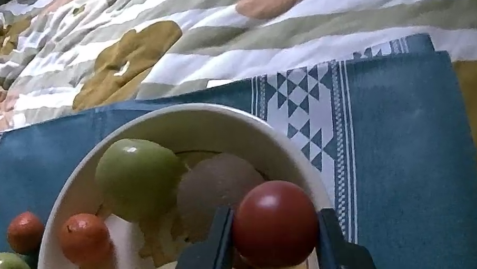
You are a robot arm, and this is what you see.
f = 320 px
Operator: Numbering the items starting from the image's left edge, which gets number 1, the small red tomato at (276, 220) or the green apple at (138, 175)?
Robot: The green apple.
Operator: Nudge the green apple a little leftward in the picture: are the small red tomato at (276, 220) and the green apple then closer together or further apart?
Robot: Further apart.
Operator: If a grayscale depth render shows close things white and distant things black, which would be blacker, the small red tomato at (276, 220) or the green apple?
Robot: The green apple.
